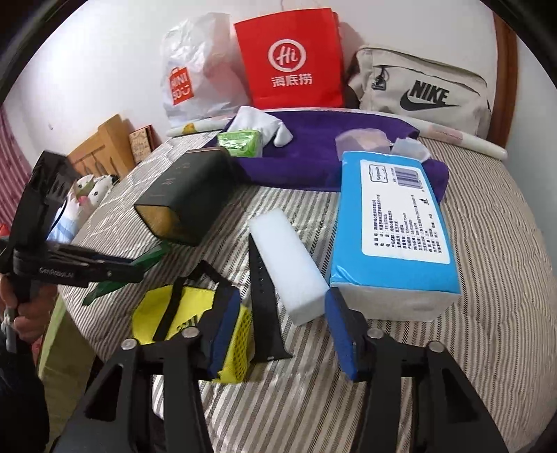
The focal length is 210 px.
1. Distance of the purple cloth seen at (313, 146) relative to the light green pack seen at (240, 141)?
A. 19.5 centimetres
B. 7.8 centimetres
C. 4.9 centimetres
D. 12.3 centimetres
D
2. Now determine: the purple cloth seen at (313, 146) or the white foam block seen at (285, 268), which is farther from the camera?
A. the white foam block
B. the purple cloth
B
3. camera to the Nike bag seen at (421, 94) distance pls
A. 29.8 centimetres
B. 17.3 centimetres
A
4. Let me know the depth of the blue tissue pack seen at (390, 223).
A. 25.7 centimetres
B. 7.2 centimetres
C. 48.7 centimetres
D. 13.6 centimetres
D
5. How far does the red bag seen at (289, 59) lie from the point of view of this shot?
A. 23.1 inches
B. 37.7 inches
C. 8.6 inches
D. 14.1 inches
D
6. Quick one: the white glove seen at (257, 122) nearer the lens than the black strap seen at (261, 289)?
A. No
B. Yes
A
